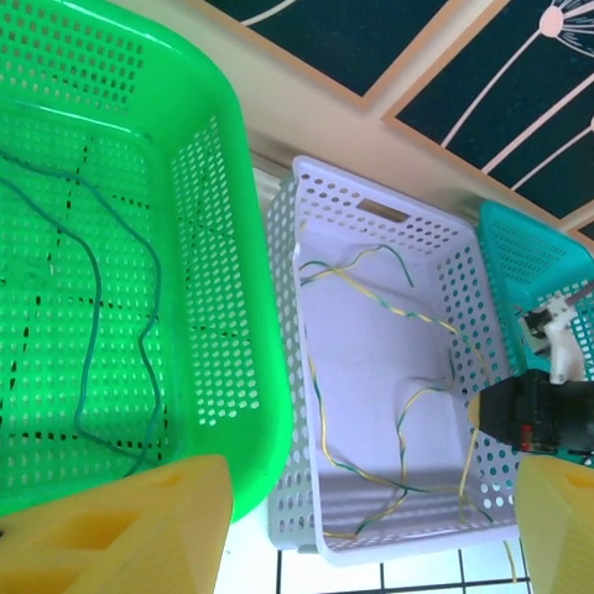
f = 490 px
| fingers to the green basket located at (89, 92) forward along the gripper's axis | 36.1 cm |
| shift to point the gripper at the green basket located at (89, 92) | Left: 23.0 cm; up: 4.8 cm |
